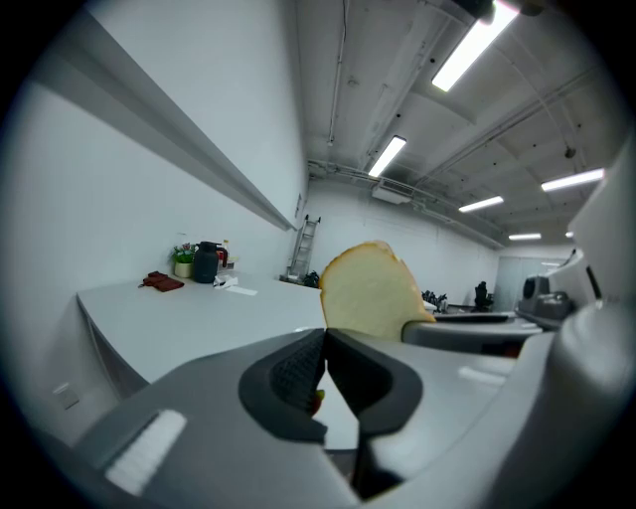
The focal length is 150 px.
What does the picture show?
A robot gripper's dark fingers are in front of a slice of bread, with a white table, a potted plant and a dark jug in a white-walled room behind.

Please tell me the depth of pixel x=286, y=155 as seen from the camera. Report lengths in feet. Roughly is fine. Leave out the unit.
5

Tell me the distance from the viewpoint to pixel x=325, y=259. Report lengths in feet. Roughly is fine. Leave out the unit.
12

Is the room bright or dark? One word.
Bright

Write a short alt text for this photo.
Wide-angle gripper view of a slice of bread in a white room with ceiling lights.

